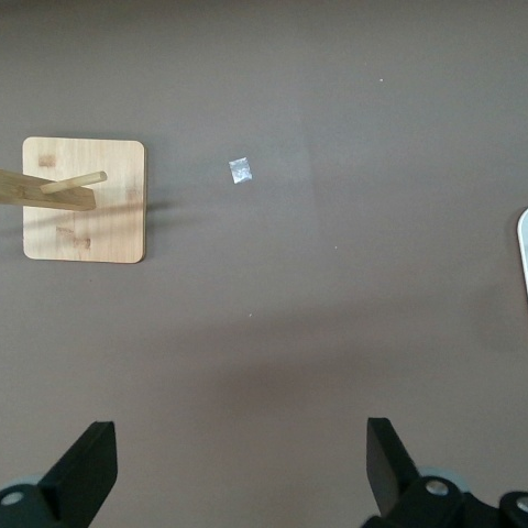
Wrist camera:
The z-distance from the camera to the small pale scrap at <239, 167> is 22.1 inches.
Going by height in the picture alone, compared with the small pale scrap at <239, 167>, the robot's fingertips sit lower.
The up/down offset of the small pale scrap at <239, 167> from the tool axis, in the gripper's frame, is 6.3 inches up.
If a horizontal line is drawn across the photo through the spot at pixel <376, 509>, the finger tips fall above it.
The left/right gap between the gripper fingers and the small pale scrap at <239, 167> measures 1.3 inches left.
